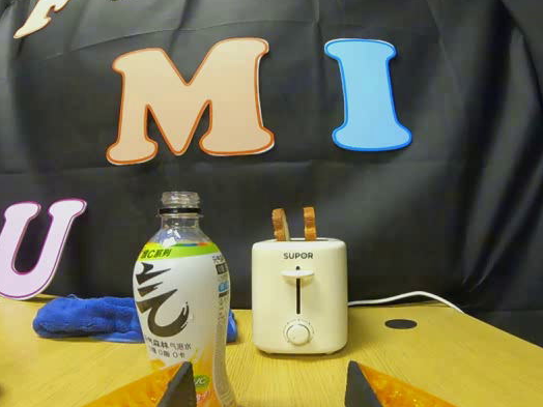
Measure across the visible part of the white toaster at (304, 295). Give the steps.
Actual size ~ 12.0 cm
Endpoints: (252, 297), (346, 295)
Apparent size = sqrt((346 - 252)**2 + (297 - 295)**2) = 94 px
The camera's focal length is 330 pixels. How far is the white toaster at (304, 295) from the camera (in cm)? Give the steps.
Depth = focal length * actual size / apparent size = 330 * 12.0 / 94 = 42.1 cm
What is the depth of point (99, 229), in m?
0.699
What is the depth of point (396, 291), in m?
0.647
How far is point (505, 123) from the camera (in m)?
0.571
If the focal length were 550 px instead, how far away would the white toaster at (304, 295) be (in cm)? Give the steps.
Depth = focal length * actual size / apparent size = 550 * 12.0 / 94 = 70.2 cm
